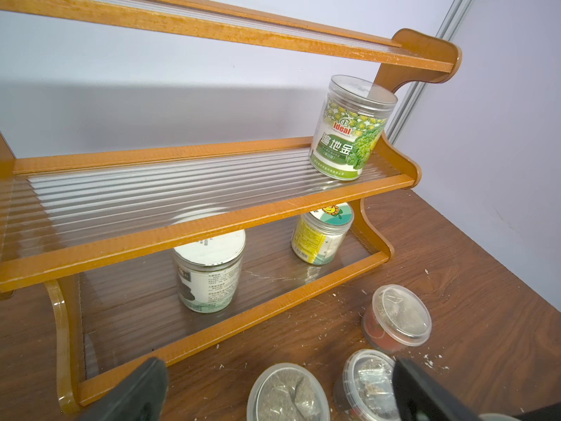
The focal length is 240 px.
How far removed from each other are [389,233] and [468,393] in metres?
0.282

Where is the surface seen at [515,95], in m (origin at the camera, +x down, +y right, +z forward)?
(-0.226, 0.496, 0.526)

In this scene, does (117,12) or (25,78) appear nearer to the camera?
(117,12)

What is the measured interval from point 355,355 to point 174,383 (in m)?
0.205

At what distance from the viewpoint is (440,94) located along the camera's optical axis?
0.649 metres

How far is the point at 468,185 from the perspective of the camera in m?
0.615

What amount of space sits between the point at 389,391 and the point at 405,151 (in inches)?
26.44

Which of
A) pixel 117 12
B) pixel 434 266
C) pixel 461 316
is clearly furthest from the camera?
pixel 434 266

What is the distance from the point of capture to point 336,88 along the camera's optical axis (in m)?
0.293

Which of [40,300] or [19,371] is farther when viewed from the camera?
[40,300]

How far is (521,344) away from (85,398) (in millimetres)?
627

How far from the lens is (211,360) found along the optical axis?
277mm

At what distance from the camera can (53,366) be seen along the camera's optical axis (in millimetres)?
240

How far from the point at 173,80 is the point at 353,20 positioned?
38.1 centimetres

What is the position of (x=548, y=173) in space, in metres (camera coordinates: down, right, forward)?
(-0.069, 0.540, 0.493)

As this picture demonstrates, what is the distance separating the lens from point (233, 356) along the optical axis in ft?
0.937

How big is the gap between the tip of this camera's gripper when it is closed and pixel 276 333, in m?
0.247

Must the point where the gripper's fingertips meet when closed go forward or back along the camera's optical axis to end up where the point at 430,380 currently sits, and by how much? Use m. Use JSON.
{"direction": "back", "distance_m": 0.017}

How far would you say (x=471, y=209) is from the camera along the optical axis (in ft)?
2.008

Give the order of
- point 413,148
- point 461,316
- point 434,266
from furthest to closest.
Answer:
point 413,148
point 434,266
point 461,316

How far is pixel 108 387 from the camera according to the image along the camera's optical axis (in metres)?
0.225

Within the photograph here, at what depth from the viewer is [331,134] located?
31.1 centimetres

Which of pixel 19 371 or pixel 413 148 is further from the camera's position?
pixel 413 148

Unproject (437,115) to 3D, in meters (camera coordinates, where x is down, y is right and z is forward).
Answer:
(-0.236, 0.420, 0.658)

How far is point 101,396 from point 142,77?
1.365 feet

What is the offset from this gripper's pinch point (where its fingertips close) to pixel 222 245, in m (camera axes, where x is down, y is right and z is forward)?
(-0.019, -0.063, 0.169)

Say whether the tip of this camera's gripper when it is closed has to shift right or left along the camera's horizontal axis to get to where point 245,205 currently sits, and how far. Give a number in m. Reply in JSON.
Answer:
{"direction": "left", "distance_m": 0.036}
